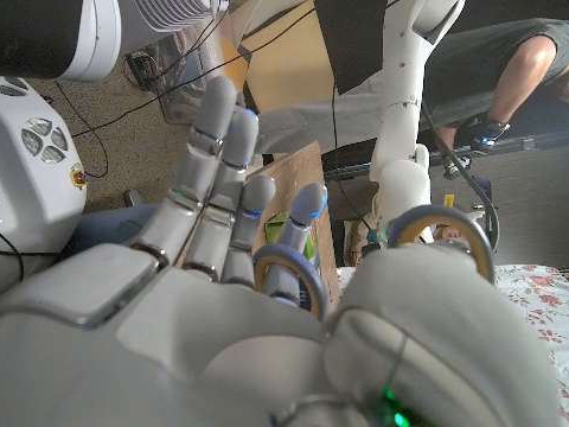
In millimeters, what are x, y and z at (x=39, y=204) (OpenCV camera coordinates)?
(-526, -17, 531)

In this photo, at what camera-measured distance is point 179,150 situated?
1.48 metres

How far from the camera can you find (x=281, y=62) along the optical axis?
2015 millimetres

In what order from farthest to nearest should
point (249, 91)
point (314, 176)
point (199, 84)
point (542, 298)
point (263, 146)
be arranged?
point (249, 91)
point (263, 146)
point (199, 84)
point (542, 298)
point (314, 176)

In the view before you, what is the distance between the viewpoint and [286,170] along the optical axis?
0.51 metres

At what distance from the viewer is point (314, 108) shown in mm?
1363

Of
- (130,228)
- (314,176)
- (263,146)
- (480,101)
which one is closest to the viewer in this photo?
(130,228)

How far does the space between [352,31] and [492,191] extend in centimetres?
140.2

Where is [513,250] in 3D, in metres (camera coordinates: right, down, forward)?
(1.651, 0.255, 2.024)

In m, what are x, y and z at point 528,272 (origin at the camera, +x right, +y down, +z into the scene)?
(1.008, 0.229, 1.164)

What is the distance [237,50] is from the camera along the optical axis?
5.378ft

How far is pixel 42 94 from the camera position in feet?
2.76

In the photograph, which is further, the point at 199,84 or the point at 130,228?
the point at 199,84

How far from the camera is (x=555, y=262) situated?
1994mm

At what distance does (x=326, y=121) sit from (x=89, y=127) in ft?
3.41

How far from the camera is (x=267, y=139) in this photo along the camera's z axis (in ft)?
4.76

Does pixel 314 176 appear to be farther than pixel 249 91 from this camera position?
No

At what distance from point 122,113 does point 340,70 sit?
1.47 metres

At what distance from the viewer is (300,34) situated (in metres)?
1.94

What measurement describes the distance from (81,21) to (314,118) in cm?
115.6

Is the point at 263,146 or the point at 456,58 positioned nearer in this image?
the point at 456,58

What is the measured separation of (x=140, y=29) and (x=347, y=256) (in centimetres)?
168.9

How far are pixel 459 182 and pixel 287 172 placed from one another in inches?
74.01
